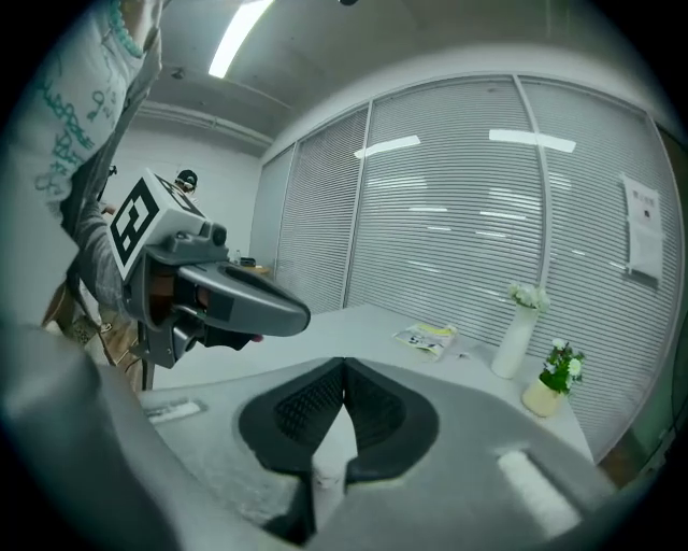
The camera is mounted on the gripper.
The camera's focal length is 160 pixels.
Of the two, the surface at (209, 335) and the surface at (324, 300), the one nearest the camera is the surface at (209, 335).
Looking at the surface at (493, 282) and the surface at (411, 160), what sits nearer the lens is the surface at (493, 282).
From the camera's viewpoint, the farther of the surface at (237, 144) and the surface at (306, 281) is the surface at (237, 144).
